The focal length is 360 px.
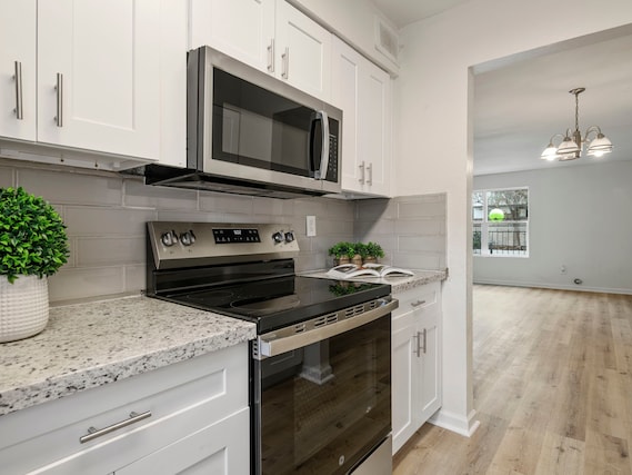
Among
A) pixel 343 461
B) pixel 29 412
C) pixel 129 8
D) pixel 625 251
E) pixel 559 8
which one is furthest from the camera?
pixel 625 251

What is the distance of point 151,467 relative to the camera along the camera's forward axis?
0.77m

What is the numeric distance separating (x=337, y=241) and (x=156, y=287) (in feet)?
4.17

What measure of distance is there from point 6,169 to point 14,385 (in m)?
0.79

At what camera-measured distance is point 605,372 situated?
2.93 metres

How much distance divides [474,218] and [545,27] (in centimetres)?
672

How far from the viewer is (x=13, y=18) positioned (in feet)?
2.78

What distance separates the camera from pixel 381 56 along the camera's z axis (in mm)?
2120

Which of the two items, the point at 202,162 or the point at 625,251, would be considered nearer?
the point at 202,162

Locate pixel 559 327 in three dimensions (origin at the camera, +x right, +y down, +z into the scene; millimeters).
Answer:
(2880, 1064, 4290)

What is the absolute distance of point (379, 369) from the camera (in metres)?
1.49

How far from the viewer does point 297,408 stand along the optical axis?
1090 millimetres

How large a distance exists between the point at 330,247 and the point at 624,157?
666 cm

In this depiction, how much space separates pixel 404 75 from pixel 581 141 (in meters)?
2.43

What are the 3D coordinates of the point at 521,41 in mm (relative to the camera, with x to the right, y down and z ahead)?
(1080, -1027, 1905)

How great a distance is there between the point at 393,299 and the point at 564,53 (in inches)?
100

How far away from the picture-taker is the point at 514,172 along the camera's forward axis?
757 centimetres

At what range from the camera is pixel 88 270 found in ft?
4.07

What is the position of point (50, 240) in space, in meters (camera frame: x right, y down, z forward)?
(-0.62, 0.01, 0.85)

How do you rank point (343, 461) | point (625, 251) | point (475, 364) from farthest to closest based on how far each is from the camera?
point (625, 251), point (475, 364), point (343, 461)

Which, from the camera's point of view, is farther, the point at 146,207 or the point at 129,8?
the point at 146,207

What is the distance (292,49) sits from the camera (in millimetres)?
1556

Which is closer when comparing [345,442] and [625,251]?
[345,442]
